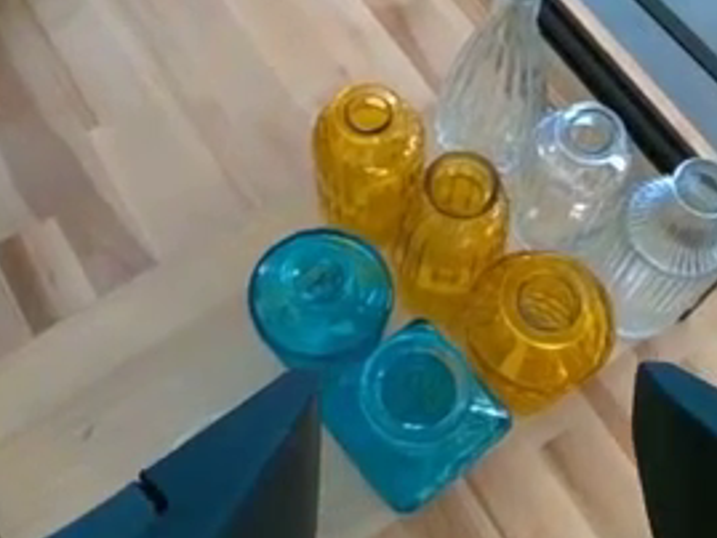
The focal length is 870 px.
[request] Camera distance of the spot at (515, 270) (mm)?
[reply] ~402 millimetres.
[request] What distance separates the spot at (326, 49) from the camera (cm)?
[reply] ~62.9 centimetres.
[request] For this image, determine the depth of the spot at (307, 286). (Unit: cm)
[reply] ~40.6 centimetres.
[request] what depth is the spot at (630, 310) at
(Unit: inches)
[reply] ~17.9 inches.
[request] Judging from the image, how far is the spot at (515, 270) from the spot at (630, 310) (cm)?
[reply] ~9.1 centimetres.
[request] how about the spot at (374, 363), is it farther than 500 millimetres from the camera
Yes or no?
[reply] No.
